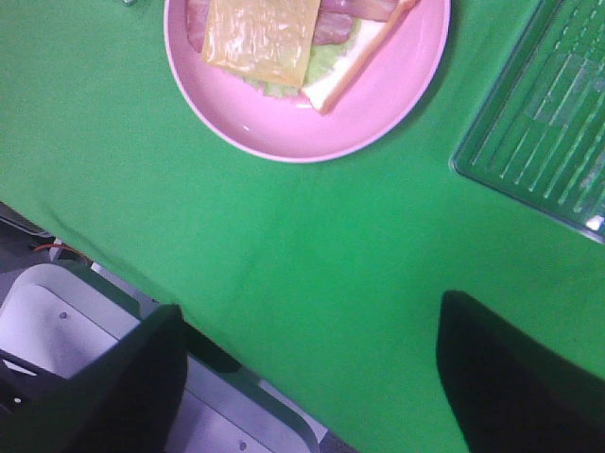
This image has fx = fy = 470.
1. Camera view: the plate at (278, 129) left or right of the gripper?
Left
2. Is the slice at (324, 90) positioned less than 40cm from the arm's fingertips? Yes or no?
Yes
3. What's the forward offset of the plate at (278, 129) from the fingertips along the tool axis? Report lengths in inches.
Around 10.4in
